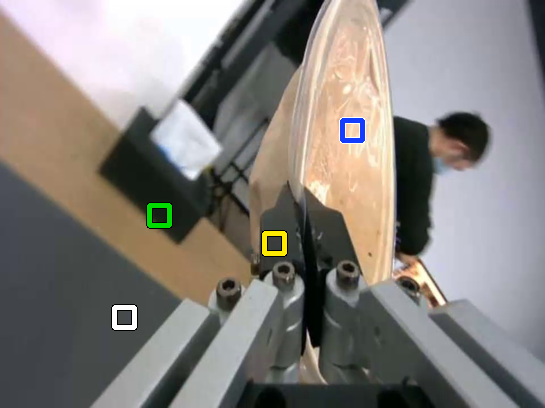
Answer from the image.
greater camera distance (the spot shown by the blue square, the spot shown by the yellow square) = the spot shown by the blue square
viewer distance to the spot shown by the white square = 40.1 centimetres
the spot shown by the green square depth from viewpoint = 56.8 centimetres
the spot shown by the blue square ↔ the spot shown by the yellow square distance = 11.8 centimetres
